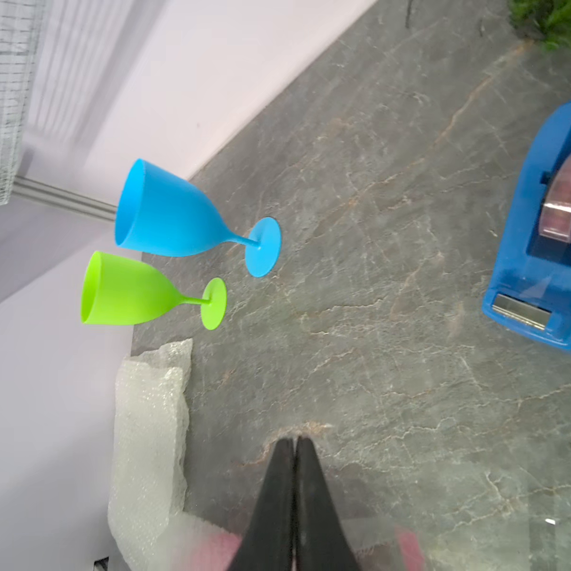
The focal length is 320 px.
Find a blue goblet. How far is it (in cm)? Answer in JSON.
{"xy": [169, 219], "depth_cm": 30.4}
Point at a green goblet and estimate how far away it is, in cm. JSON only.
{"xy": [131, 294], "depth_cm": 37.8}
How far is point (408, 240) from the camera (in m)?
0.27
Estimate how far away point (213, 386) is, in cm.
45.4
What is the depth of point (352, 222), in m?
0.32
